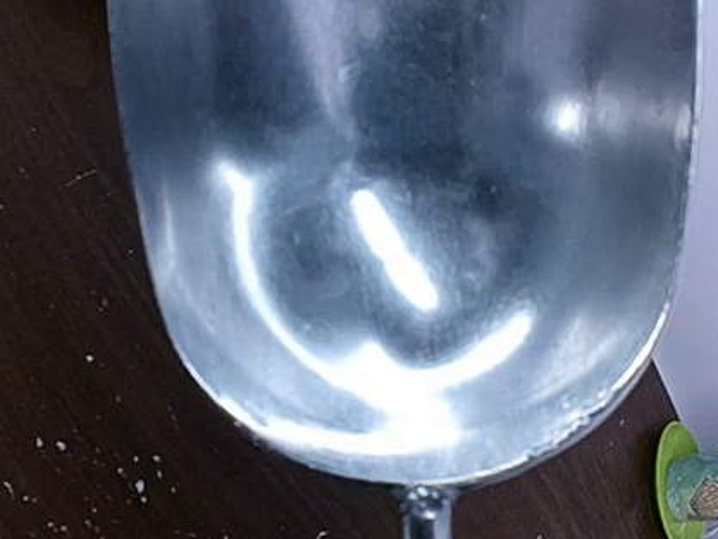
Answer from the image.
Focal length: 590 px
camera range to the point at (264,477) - 280 mm
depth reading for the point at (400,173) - 126 mm
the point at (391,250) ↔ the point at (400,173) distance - 17 mm
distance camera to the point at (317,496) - 295 mm
